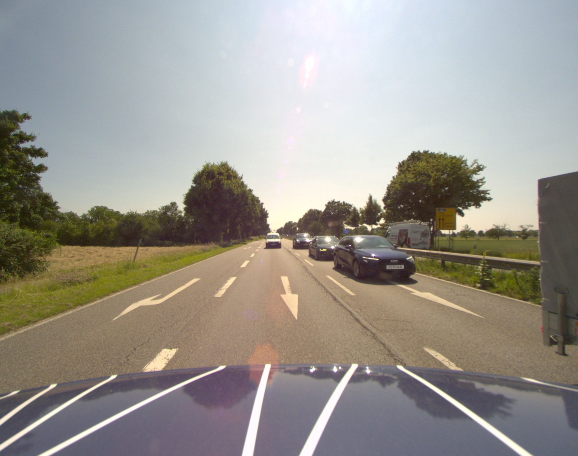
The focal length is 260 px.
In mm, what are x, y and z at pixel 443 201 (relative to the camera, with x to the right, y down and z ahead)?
(17232, -2934, 30586)

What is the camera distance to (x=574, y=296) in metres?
2.57

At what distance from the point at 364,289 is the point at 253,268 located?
245 inches

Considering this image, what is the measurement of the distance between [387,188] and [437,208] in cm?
994

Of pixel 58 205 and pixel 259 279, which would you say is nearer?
pixel 259 279

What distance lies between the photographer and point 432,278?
920 centimetres

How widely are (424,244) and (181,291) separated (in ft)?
64.1

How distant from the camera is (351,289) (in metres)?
7.67

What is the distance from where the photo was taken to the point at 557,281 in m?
2.69

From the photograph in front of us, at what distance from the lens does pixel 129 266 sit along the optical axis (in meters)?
11.4

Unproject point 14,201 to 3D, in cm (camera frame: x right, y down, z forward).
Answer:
(-1688, -165, 1448)

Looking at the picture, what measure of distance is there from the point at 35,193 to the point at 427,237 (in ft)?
92.1

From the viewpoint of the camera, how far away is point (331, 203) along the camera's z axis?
7631 centimetres

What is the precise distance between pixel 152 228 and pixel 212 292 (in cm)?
6317

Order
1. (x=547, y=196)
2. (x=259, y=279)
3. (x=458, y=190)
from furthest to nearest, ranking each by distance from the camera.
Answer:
1. (x=458, y=190)
2. (x=259, y=279)
3. (x=547, y=196)

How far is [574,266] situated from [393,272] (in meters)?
5.40

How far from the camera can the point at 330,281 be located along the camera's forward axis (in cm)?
897

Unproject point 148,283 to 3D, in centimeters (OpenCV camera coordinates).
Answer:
(-503, 199, 872)

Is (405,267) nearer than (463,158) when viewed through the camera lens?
Yes

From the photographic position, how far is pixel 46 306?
573cm

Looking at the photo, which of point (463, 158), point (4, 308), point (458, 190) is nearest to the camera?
point (4, 308)

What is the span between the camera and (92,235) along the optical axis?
189 ft
